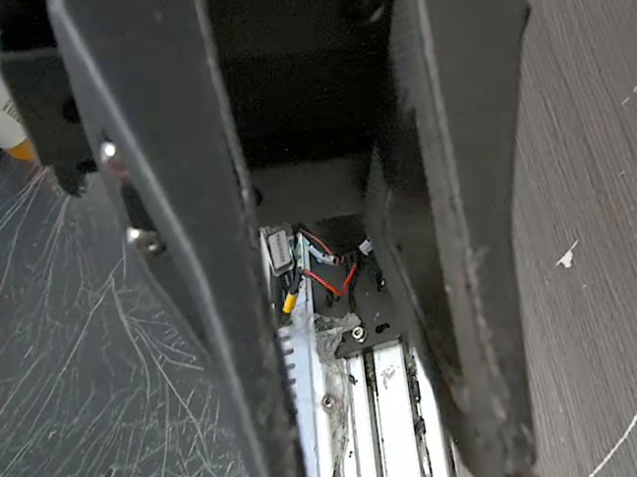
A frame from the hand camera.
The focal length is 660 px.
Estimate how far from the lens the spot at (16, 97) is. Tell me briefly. 132 mm from the camera.
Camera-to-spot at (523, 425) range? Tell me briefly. The spot at (523, 425) sits about 94 mm away.
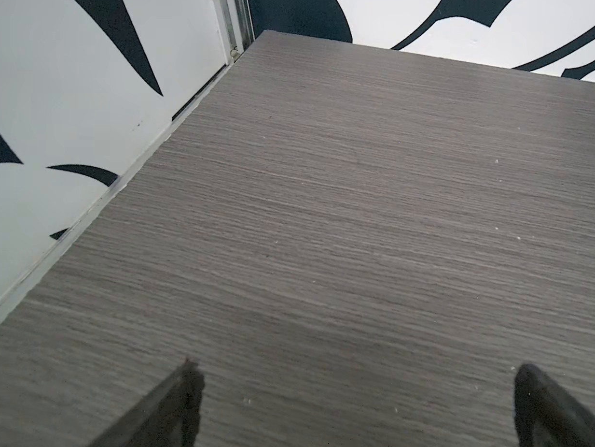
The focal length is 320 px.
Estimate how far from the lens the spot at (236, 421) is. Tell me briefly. 163 mm from the camera.
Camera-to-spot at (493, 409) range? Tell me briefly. The spot at (493, 409) sits about 148 mm away.
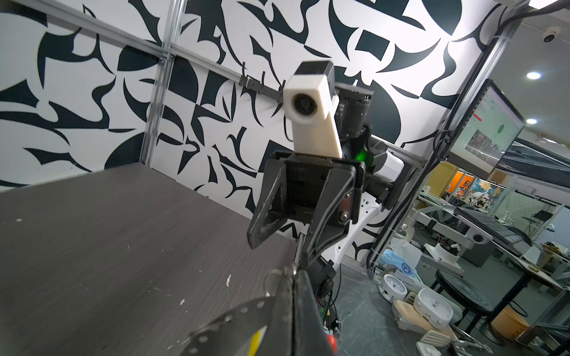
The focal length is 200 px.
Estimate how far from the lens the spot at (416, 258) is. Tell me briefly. 803 mm from the camera.
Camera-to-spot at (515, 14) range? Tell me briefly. The spot at (515, 14) sits about 544 mm away.
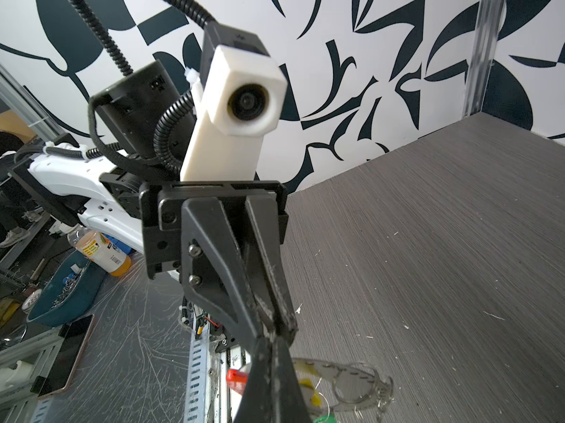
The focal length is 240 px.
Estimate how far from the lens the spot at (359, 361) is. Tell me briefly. 366 mm from the camera.
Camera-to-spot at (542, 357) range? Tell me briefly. The spot at (542, 357) sits about 312 mm away.
